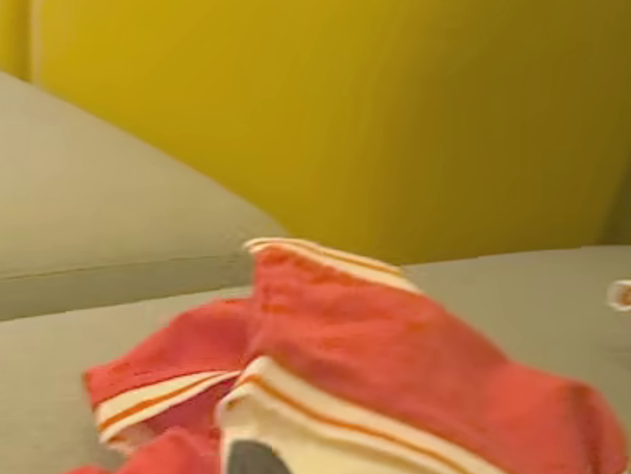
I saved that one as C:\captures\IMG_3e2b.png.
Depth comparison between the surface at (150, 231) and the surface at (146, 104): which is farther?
The surface at (146, 104) is further away.
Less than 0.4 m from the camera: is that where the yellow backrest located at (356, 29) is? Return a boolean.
False
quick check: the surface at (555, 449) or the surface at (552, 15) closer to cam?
The surface at (555, 449) is nearer the lens.
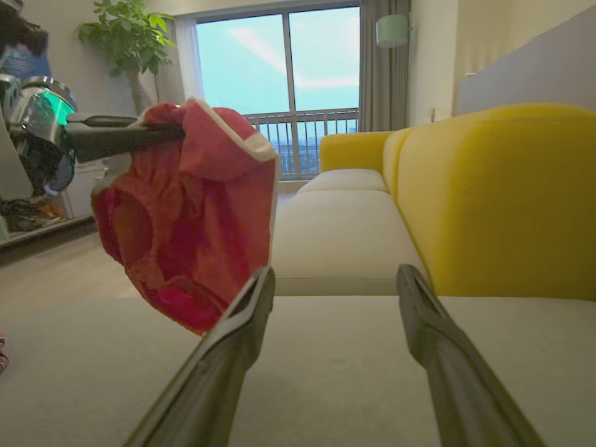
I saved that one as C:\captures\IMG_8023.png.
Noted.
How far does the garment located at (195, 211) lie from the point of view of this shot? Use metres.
0.280 m, roughly.
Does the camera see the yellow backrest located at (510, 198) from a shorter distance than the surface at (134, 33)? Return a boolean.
True
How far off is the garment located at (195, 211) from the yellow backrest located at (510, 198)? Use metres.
Somewhere around 0.539 m.
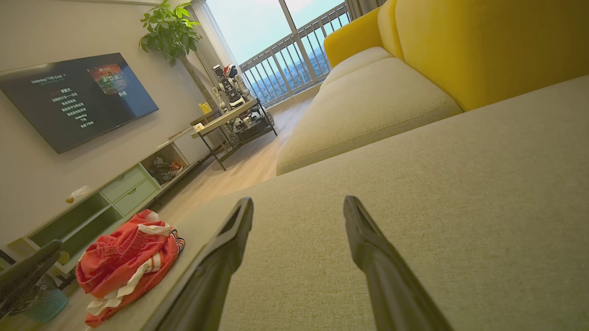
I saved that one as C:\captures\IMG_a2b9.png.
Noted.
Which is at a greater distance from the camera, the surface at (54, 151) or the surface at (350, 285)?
It would be the surface at (54, 151).
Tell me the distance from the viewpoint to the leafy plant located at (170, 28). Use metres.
It's 2.991 m away.
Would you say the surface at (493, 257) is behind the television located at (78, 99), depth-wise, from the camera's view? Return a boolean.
False
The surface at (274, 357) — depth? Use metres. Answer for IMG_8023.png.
Somewhere near 0.358 m.
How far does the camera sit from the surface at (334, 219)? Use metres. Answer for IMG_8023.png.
Roughly 1.077 m.
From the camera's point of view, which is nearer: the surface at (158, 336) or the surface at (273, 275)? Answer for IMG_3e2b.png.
Pretty sure it's the surface at (273, 275).
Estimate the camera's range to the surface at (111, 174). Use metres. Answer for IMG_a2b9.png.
Close to 2.248 m.
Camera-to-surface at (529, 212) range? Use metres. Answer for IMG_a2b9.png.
0.194 m.
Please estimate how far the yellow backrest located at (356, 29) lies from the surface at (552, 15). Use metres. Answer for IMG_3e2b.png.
Roughly 0.163 m.
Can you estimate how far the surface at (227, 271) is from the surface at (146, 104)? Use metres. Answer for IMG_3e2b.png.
Looks like 0.498 m.
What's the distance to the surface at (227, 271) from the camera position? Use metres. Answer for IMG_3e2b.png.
It's 0.768 m away.
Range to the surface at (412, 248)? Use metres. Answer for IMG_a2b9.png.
I'd estimate 0.222 m.
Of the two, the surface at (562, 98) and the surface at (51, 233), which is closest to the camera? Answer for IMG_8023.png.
Going with the surface at (562, 98).
